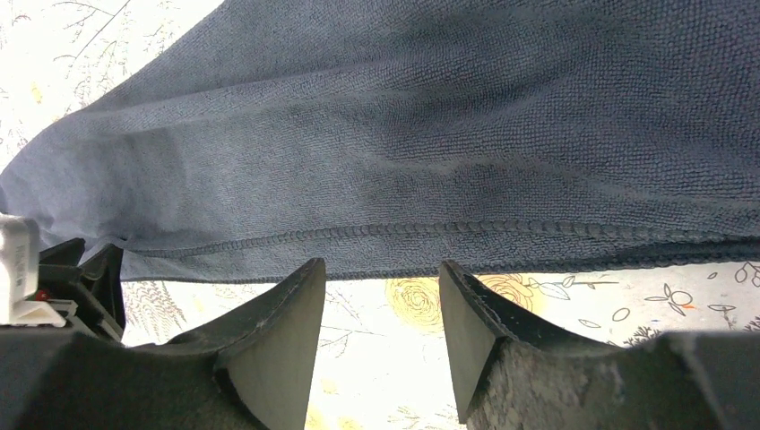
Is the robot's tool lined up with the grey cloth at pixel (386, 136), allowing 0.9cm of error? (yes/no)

no

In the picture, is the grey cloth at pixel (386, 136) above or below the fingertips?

above

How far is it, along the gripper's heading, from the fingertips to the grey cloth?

4.8cm

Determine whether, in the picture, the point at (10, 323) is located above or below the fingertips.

below

